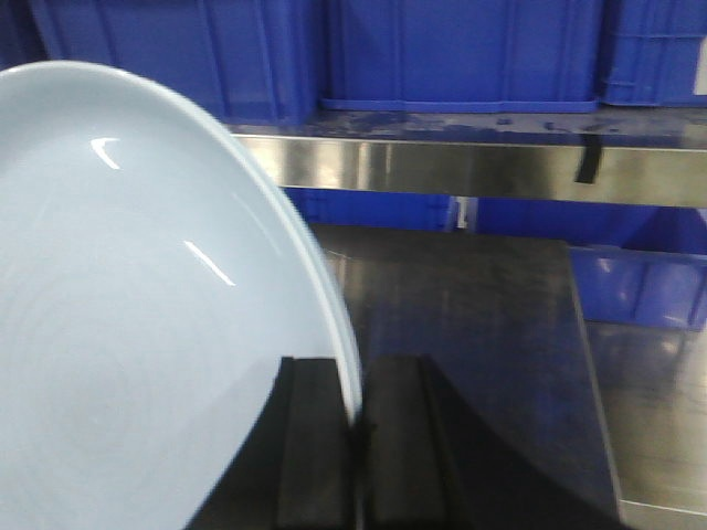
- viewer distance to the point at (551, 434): 0.35 metres
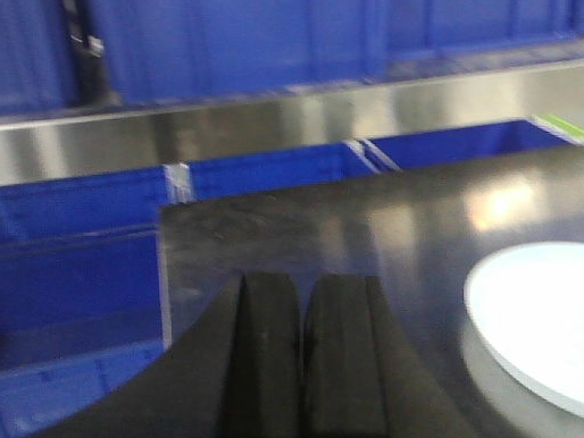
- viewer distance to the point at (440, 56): 0.78 metres
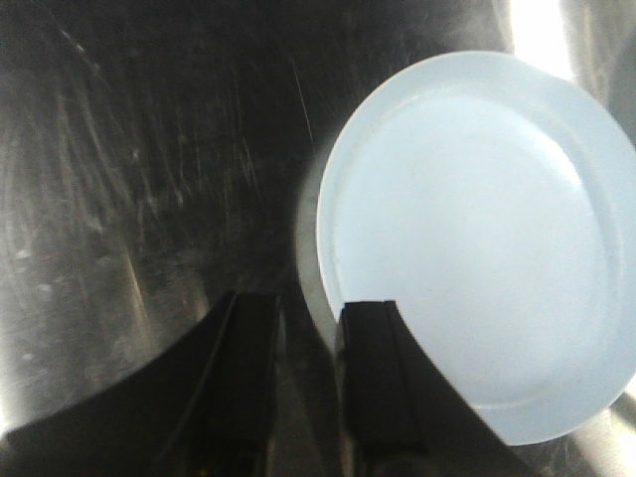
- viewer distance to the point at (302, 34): 0.25 metres
